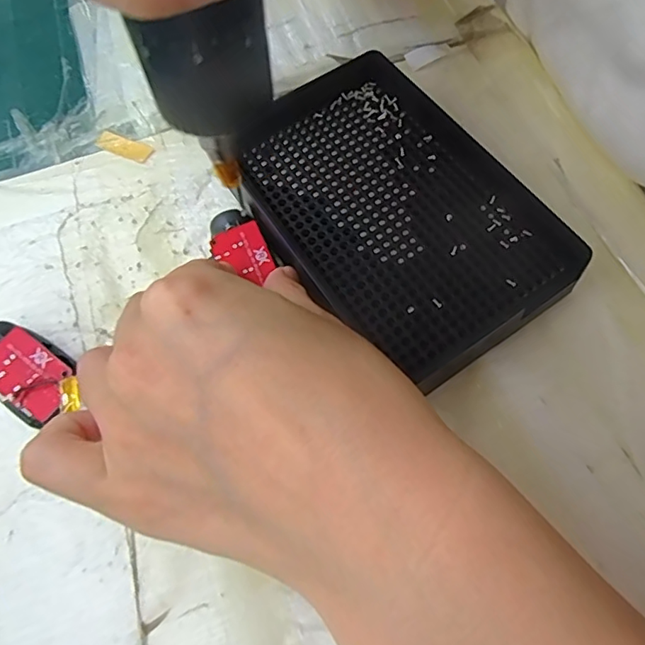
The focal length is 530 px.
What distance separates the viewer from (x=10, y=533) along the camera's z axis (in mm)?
196

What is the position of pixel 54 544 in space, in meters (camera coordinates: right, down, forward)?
(-0.092, 0.075, 0.194)

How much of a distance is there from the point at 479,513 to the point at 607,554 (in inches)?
4.07

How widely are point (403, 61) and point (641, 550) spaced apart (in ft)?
0.787

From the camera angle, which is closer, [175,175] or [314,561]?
[314,561]

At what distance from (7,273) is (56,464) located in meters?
0.132

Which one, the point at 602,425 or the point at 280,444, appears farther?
the point at 602,425

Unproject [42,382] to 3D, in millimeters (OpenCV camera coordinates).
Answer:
(-99, 21, 196)

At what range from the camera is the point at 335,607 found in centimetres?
11.4

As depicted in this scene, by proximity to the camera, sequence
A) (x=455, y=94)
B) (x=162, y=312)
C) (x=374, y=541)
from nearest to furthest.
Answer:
(x=374, y=541), (x=162, y=312), (x=455, y=94)

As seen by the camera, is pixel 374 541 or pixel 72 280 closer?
pixel 374 541

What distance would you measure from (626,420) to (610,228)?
84mm

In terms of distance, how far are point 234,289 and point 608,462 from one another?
0.480 ft

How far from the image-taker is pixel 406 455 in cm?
11.2

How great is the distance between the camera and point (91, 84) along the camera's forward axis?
0.283 meters

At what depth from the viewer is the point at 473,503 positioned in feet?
0.349

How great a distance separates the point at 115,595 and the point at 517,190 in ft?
0.683

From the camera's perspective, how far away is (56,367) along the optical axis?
0.199 metres

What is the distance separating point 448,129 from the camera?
22.9cm

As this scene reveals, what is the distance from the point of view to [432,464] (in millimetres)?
111

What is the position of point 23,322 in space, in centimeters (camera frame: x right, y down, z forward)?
(-12.5, -0.1, 22.7)

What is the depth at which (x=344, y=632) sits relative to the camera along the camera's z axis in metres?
0.113

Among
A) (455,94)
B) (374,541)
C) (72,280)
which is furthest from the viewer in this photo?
(455,94)
